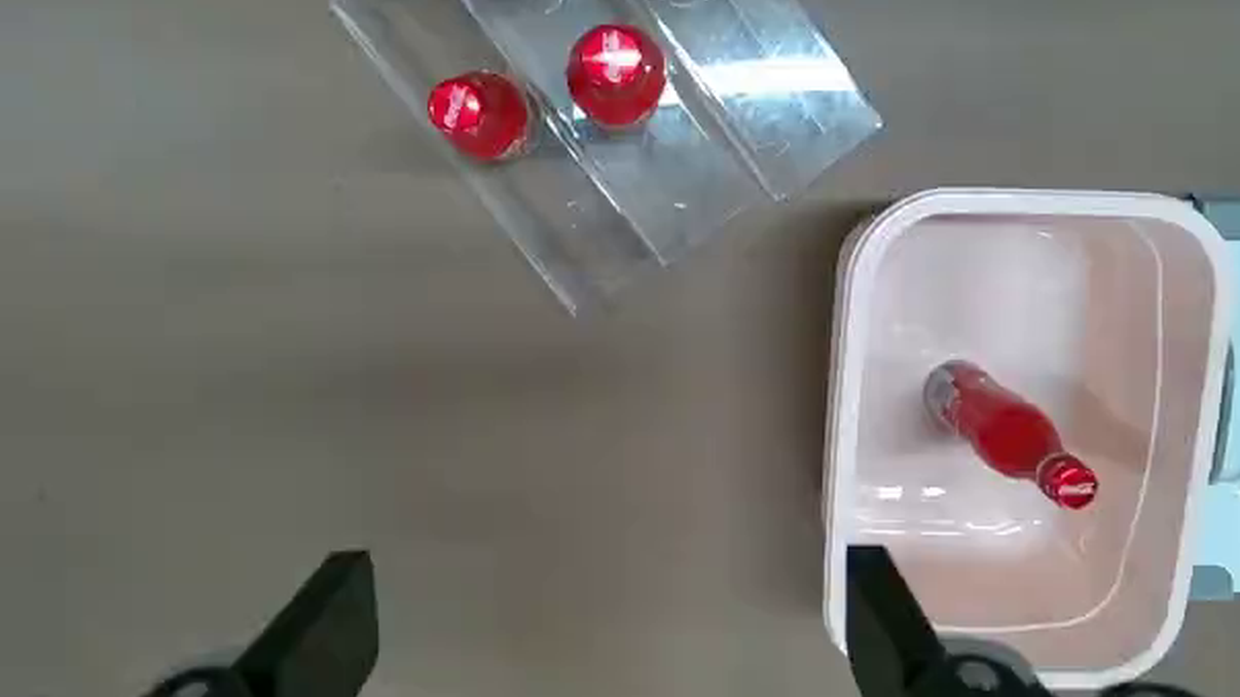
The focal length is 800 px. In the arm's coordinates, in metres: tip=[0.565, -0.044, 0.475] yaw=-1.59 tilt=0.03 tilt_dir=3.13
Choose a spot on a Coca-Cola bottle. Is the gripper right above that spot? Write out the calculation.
Coca-Cola bottle: pixel (1006, 432)
Spot straight below the gripper: (651, 259)
Offset right in the image ≈ 0.232 m
Offset up in the image ≈ -0.101 m
Image right, in the arm's axes = (cos(yaw), sin(yaw)) = (cos(-1.59), sin(-1.59)) = (-0.019, -1.000)
Image up, in the arm's axes = (-sin(yaw), cos(yaw)) = (1.000, -0.019)
Move = offset right × image right + offset up × image up = 0.232 × (-0.019, -1.000) + (-0.101) × (1.000, -0.019) = (-0.105, -0.230) m
Goal = tip + move = (0.565, -0.044) + (-0.105, -0.230) = (0.460, -0.274) m
Distance to move = √((-0.105)² + (-0.230)²) = 0.253 m
Lined up (within 0.02 m)? 0.253 ≥ 0.02, so no
